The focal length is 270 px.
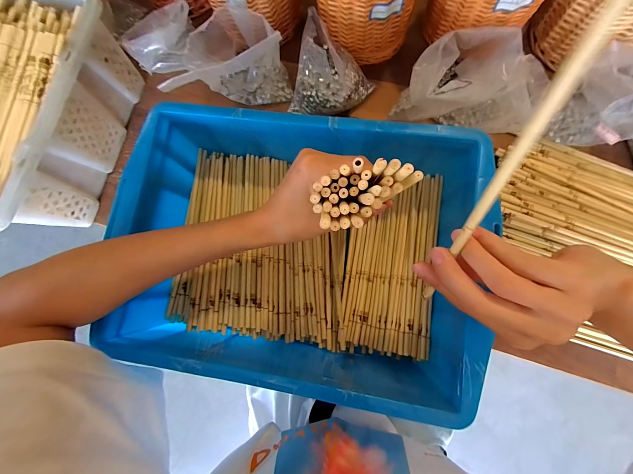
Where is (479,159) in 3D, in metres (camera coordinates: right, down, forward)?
(0.176, -0.083, 0.286)

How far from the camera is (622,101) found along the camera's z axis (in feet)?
1.10

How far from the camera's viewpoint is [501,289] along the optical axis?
175 millimetres

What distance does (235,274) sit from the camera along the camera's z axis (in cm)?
36.9

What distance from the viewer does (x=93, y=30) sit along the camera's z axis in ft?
1.26

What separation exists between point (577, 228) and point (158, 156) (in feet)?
1.86

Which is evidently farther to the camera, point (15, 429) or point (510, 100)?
point (510, 100)

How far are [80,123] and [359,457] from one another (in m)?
0.62

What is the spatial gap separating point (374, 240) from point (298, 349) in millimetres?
188

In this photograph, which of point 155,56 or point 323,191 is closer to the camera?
point 323,191

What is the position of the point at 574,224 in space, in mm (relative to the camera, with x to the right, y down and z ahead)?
(357, -17, 368)

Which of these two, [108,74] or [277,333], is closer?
[277,333]

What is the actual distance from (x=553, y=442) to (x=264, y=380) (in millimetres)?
1467

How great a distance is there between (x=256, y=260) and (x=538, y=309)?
30.4cm

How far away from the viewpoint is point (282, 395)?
46.8 centimetres

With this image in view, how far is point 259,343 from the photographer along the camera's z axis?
35.2cm

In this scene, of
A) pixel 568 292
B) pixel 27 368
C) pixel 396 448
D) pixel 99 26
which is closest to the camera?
pixel 568 292

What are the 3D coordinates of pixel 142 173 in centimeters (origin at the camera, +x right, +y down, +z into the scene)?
(-20.5, -7.5, 31.3)

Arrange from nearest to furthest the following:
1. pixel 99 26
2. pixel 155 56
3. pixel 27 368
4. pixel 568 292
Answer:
pixel 568 292 < pixel 27 368 < pixel 99 26 < pixel 155 56

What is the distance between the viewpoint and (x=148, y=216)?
330 mm

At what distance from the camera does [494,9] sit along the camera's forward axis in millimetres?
352

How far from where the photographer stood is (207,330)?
1.175 ft

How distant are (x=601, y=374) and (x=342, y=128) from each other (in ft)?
1.59
